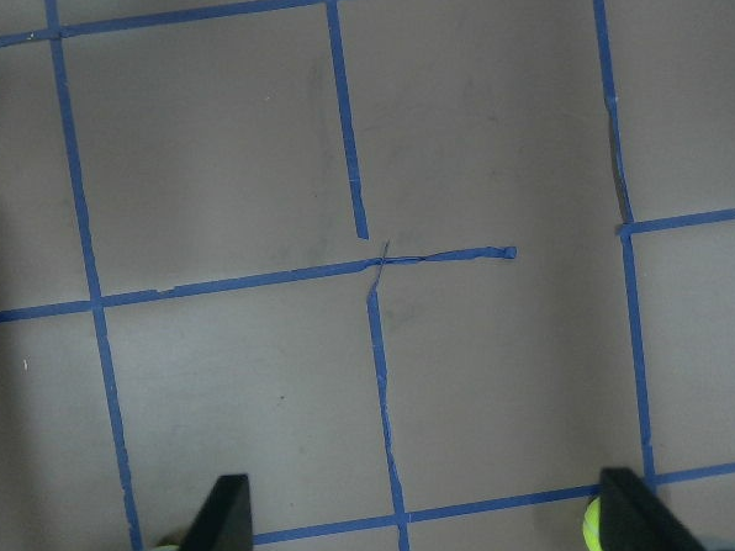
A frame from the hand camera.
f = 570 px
**How far is the surface at 106,194 beyond the surface at 608,535 as seen from the camera in cm? Roughly is fine.**
about 37 cm

**What depth does the camera see the surface at 190,151 at in cm? Roughly is fine.**
about 51 cm

**dist the surface at 190,151 to the surface at 106,194 in cm? Roughly is fine.**
about 8 cm

**Compute the depth of the surface at 147,123 in camera coordinates. (in cm) Roughly is fine.**
about 51 cm

**what depth is the surface at 186,107 at
(in cm) Roughly is fine.**
about 51 cm

**distance from camera to the surface at 165,236 in cm? Roughly is fine.**
about 51 cm

